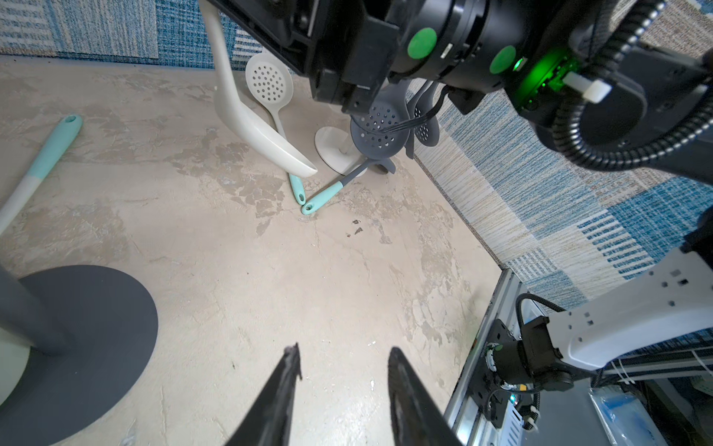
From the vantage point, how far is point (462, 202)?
739 millimetres

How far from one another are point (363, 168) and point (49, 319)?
484 millimetres

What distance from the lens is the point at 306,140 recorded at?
0.53 meters

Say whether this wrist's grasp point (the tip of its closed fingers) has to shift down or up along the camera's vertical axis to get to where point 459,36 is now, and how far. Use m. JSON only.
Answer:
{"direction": "up", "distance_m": 0.135}

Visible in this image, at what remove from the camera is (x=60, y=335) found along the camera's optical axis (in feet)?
0.73

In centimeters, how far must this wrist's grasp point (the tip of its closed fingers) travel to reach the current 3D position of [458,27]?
15.0

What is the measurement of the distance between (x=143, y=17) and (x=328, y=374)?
0.58 meters

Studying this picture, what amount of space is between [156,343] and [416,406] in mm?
291

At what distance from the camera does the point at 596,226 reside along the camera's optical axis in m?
0.55

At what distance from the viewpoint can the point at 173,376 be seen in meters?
0.25

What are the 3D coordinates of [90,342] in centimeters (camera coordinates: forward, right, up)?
(22.8, -23.3, -10.9)

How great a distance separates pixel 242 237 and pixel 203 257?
56mm

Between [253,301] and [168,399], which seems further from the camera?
[253,301]

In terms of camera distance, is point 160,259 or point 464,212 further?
point 464,212

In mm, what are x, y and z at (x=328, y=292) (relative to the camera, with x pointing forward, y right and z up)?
(381, -25, -109)

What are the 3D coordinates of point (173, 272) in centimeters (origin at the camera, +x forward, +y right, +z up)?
(29.3, -20.1, -6.1)

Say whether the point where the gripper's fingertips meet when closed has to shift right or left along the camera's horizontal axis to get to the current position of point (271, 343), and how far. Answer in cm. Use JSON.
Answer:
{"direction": "left", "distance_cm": 9.0}

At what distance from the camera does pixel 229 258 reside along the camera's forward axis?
33.3cm

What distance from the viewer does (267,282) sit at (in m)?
0.34

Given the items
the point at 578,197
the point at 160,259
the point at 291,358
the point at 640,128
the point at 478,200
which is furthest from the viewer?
the point at 478,200

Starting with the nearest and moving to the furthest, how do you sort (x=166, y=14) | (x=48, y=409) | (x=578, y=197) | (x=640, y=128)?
(x=640, y=128) < (x=48, y=409) < (x=166, y=14) < (x=578, y=197)

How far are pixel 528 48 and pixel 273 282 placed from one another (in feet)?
1.11

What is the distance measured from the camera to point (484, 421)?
0.40m

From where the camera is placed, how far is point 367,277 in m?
0.43

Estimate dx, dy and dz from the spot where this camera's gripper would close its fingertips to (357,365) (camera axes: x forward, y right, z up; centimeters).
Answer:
(25.3, 1.8, -14.4)

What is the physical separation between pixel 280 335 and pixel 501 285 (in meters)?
0.57

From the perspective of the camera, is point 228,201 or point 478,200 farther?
point 478,200
